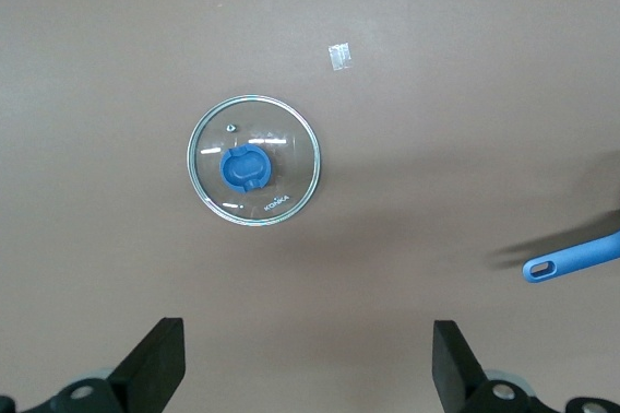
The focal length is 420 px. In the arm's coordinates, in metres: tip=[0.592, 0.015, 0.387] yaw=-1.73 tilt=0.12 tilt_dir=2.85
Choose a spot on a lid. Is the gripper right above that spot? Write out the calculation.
Lid: pixel (253, 161)
Going straight down, the gripper lands at: (334, 155)
Gap right in the picture ~ -0.098 m
Gap up in the picture ~ 0.000 m
Picture right, in the arm's axes = (cos(yaw), sin(yaw)) = (cos(-1.73), sin(-1.73)) = (-0.159, -0.987)
Picture up, in the arm's axes = (-sin(yaw), cos(yaw)) = (0.987, -0.159)
Move = gap right * picture right + gap up * picture up = -0.098 * (-0.159, -0.987) + 0.000 * (0.987, -0.159) = (0.016, 0.097) m
Goal = tip + move = (0.592, 0.015) + (0.016, 0.097) = (0.608, 0.112) m
Length of the move = sqrt(0.016**2 + 0.097**2) = 0.098 m
Lined up (within 0.02 m)? 0.098 >= 0.02, so no
